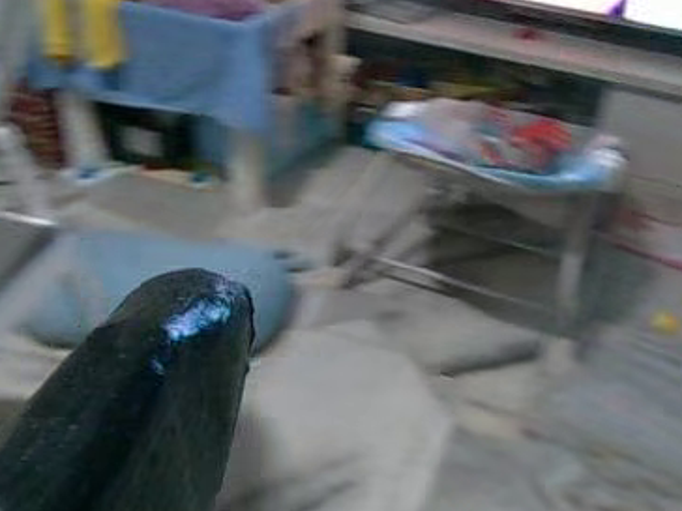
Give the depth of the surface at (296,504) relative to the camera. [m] About 1.059 m.
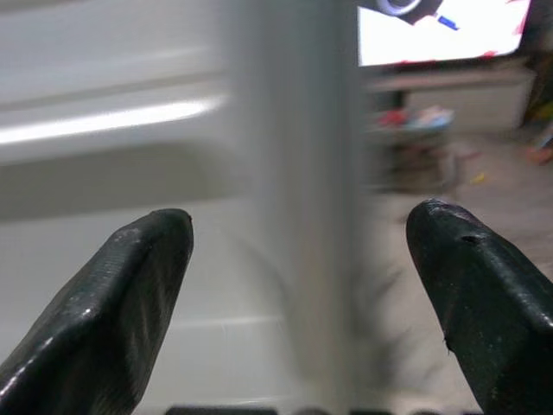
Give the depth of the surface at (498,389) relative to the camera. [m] About 0.063 m.
